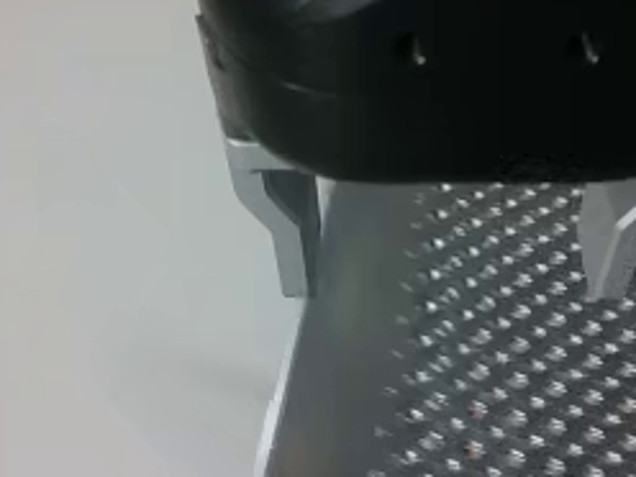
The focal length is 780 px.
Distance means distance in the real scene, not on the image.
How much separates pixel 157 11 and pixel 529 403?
0.335 m

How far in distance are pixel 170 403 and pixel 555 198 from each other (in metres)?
0.244

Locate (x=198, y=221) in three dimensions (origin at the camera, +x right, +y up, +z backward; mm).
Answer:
(-63, 9, -423)

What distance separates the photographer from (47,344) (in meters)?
0.369

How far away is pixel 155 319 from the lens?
38.5cm

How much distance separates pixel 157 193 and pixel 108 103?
6.9cm

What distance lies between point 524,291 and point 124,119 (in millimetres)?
244

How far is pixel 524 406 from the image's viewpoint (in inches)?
14.81

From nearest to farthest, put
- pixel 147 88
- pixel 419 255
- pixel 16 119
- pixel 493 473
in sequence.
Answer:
pixel 493 473
pixel 419 255
pixel 16 119
pixel 147 88

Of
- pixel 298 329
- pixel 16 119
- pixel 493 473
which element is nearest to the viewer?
pixel 493 473

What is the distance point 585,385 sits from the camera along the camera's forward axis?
386 mm

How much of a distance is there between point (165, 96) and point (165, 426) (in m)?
0.205

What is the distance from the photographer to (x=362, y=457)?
0.352m

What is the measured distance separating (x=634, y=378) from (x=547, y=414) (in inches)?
2.22

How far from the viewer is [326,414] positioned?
360 mm

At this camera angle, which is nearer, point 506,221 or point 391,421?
point 391,421

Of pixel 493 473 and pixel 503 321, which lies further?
pixel 503 321

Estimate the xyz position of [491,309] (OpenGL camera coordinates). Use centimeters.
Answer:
(9.1, -3.7, -40.3)

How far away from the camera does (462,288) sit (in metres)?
0.407

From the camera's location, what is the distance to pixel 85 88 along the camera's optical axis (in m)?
0.463

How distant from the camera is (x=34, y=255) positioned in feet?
1.297

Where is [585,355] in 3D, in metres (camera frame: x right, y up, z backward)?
(0.140, -0.061, -0.396)

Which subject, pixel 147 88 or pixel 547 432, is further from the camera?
pixel 147 88
